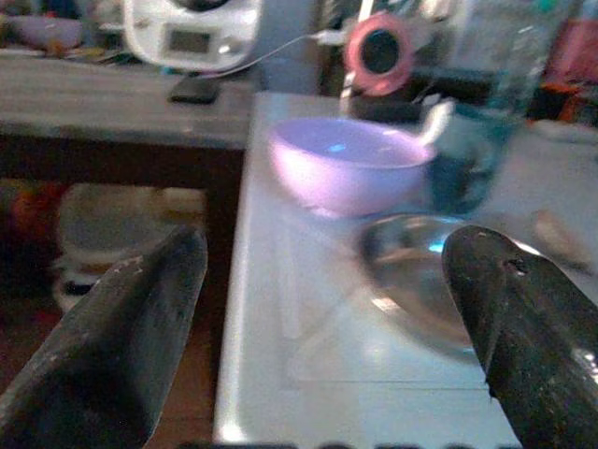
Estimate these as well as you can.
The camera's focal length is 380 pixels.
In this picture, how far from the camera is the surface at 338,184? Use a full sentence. From where the picture was taken, the surface at 338,184 is about 280 millimetres away.
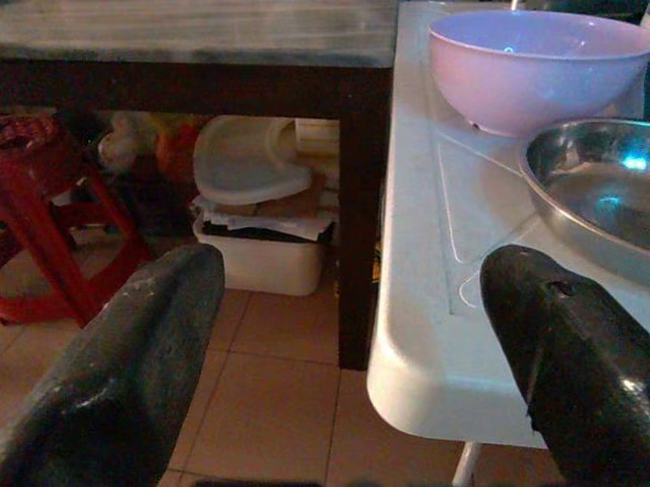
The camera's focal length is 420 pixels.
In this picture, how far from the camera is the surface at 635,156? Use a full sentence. From where the picture was taken, the surface at 635,156 is about 242 millimetres away.
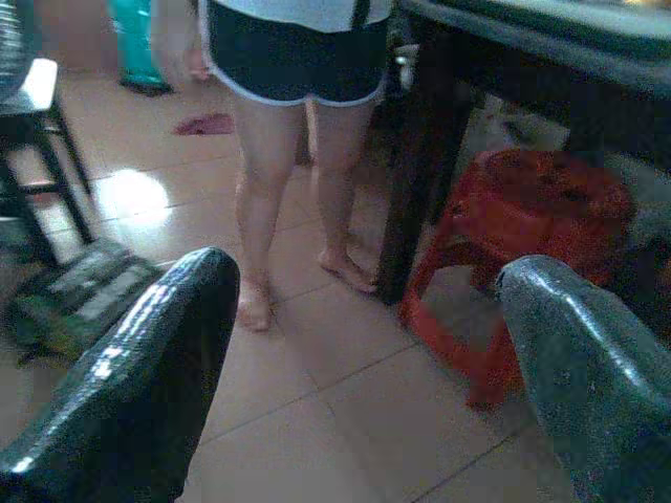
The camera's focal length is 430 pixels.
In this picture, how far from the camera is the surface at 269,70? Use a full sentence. From where the picture was taken, the surface at 269,70 is about 636 millimetres away.
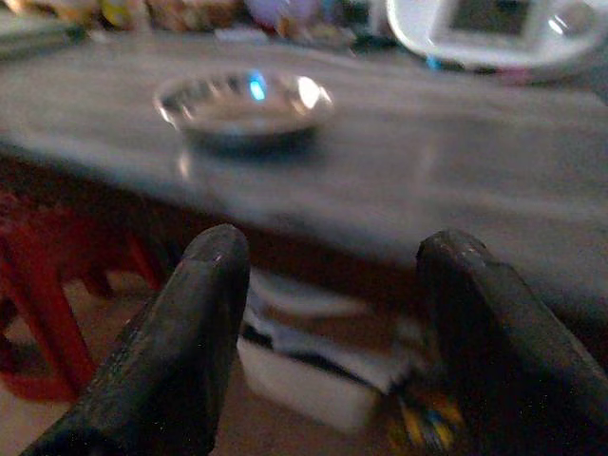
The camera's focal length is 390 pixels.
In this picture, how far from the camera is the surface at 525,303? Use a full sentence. From where the picture was taken, the surface at 525,303 is about 66 millimetres away.
